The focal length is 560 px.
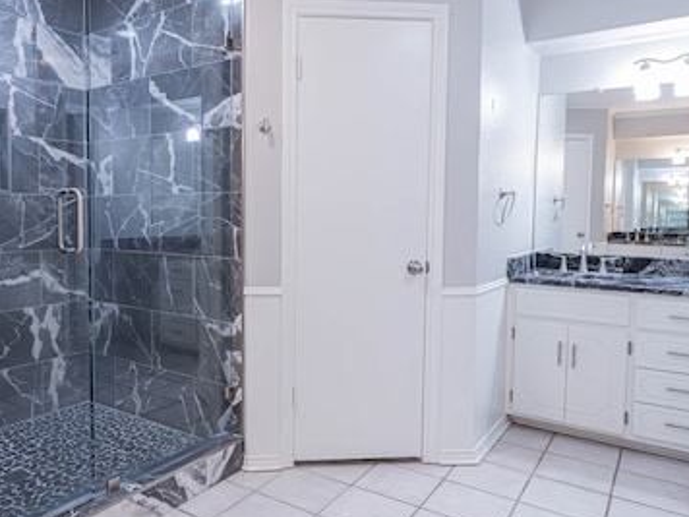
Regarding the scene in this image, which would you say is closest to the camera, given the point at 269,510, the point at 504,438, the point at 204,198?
the point at 269,510

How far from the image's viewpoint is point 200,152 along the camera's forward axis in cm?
275

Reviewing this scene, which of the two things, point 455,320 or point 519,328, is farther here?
point 519,328

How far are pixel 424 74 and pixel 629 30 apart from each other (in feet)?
4.44

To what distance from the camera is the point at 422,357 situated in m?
2.84

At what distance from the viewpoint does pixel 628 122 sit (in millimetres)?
3612

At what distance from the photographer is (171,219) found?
2908 millimetres

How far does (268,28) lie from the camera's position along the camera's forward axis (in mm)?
2506

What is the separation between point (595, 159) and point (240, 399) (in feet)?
8.54

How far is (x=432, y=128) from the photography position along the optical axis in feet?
9.00

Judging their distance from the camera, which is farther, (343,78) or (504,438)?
(504,438)

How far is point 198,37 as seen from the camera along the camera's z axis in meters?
2.69

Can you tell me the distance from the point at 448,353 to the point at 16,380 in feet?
7.67

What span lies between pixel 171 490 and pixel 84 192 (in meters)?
1.76

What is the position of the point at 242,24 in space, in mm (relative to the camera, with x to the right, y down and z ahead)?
(-477, -1083, 2494)

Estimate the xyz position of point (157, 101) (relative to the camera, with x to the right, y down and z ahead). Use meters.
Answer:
(-1.03, -0.86, 2.89)

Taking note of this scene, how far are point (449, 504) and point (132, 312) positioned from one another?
1.88m

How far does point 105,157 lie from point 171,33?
0.81 metres

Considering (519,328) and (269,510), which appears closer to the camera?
(269,510)

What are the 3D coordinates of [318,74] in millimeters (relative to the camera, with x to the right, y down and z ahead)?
(-137, -864, 2602)

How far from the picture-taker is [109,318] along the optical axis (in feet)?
10.2

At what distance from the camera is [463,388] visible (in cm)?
289

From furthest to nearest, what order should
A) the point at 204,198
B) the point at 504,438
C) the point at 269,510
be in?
the point at 504,438, the point at 204,198, the point at 269,510
